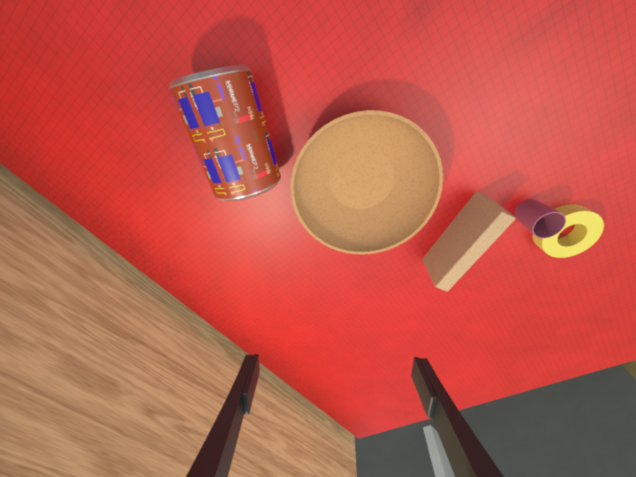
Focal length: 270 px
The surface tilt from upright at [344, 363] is 90°.
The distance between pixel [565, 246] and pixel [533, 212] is 0.082 m.
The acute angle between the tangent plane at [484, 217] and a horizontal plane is 90°.
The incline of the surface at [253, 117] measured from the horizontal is 63°.
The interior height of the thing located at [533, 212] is 0.035 m.
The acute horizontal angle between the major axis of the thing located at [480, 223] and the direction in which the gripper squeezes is 67°.
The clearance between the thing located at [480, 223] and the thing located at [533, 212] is 0.037 m.
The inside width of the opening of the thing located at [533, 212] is 0.031 m.
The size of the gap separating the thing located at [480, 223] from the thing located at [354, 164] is 0.052 m.
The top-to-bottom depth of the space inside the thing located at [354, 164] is 0.040 m.
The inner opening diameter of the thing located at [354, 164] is 0.152 m.
